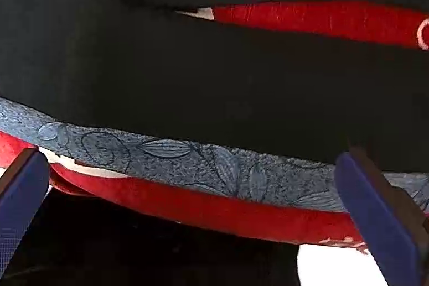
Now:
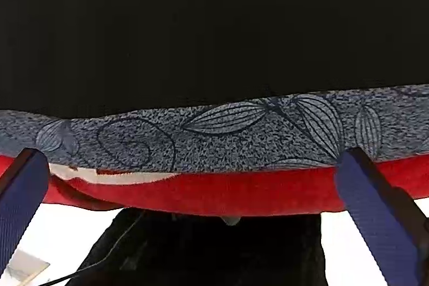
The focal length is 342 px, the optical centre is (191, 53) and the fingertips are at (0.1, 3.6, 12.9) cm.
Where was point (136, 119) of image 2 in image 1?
[110, 134]
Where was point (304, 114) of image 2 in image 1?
[215, 158]
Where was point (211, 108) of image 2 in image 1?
[157, 139]
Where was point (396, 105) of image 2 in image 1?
[280, 169]
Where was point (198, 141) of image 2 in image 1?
[145, 158]
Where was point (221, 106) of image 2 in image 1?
[163, 140]
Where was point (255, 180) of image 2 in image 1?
[179, 193]
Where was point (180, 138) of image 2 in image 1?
[135, 153]
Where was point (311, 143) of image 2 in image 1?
[217, 178]
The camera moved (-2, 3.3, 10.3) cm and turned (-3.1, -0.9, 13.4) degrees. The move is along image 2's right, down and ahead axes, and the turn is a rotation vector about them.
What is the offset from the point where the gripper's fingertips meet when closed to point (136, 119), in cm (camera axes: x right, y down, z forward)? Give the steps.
Same point in image 1: (110, 134)
Lens distortion: too large to triangulate
Depth ≈ 20.0 cm
Right of the camera ≈ -3.3 cm
Down from the camera ≈ 4.0 cm
Offset = (right, down, depth) − fingertips = (-3.3, 4.0, 20.0) − (0.1, 3.6, 12.9) = (-3.4, 0.4, 7.1) cm
Between the fingers? no
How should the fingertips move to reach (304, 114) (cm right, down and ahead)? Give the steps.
Same point in image 1: (215, 158)
Lens distortion: small
Without the rotation = (215, 158) rotated by (3.1, 0.9, -13.4) degrees = (241, 130)
Shift in x = 241 − 304 = -63 px
Pixels from centre = 241 − 191 = 50 px
Depth = (focal length × move right − pixels from centre × move ahead) ÷ shift = (342 × (-2) − 50 × 10.3) ÷ (-63) = (-684 − 515) ÷ (-63) = -1199 ÷ (-63) = 19.0 cm
Right of the camera ≈ 6.6 cm
Down from the camera ≈ 3.6 cm
Offset = (right, down, depth) − fingertips = (6.6, 3.6, 19.0) − (0.1, 3.6, 12.9) = (6.5, 0.0, 6.1) cm
Between the fingers? no
